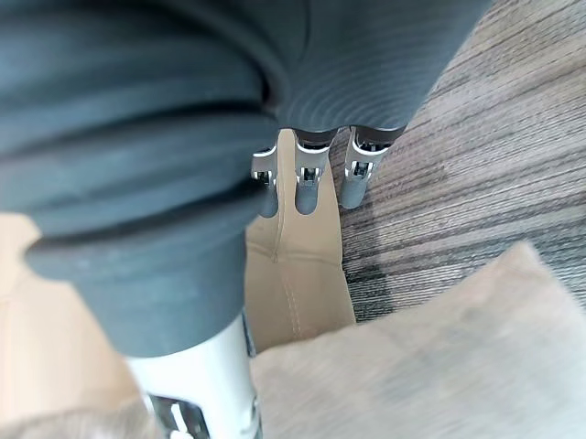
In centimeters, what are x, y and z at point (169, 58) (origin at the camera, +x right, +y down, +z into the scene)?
(-1.6, -2.4, 3.8)

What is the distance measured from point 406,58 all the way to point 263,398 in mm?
203

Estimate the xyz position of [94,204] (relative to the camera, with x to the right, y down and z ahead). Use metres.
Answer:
(-0.029, -0.004, 0.042)

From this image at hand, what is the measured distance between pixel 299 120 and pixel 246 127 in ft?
0.104

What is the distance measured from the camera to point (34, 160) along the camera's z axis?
0.124ft

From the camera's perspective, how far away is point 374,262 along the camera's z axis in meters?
0.424

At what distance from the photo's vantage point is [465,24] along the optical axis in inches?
2.17

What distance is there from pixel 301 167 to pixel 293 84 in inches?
3.70

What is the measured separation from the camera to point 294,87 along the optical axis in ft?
0.206

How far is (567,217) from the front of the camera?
291mm

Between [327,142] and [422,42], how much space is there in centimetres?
7.8

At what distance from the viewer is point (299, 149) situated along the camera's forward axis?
0.146m

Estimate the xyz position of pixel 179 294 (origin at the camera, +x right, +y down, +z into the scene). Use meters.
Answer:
(-0.020, 0.012, 0.052)

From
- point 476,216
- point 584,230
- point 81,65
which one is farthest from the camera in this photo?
point 476,216

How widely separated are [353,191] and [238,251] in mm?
129

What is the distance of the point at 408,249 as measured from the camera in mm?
393

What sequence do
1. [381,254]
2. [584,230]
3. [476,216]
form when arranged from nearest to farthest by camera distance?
[584,230] < [476,216] < [381,254]

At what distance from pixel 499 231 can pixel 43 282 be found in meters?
0.448

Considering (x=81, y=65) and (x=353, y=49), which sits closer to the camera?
(x=81, y=65)

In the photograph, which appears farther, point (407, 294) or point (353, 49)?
point (407, 294)

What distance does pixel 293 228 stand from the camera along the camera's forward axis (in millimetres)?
307

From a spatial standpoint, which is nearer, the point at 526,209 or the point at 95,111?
the point at 95,111

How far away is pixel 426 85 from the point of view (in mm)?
74
